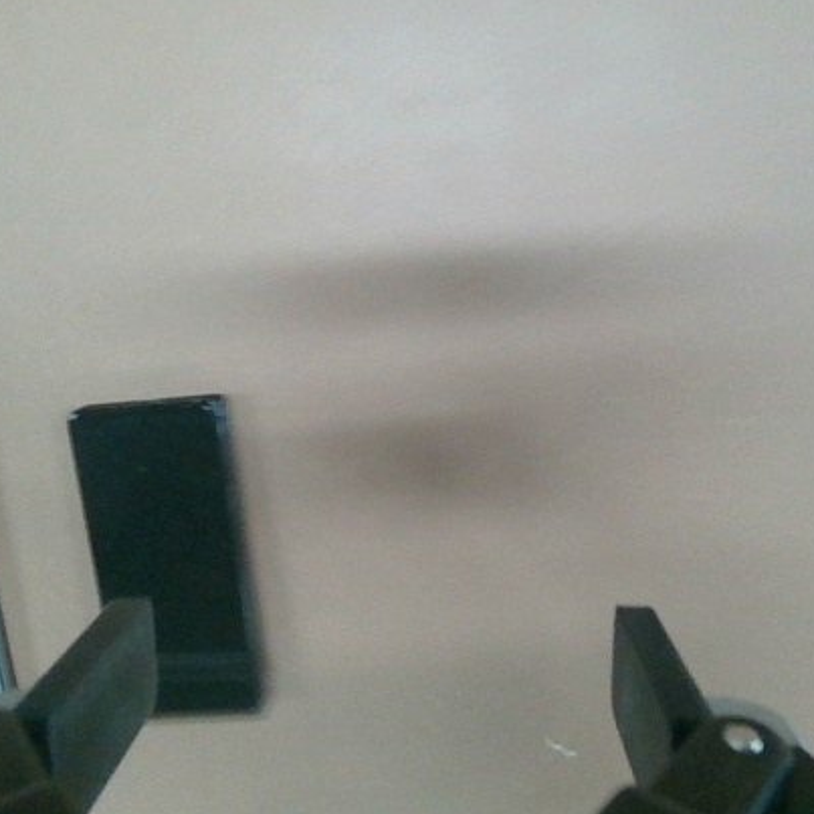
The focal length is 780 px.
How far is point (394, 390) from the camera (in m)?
0.356
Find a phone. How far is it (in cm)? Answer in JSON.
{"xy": [152, 461], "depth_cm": 35.7}
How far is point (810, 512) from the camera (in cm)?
36.4
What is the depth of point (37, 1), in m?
0.325
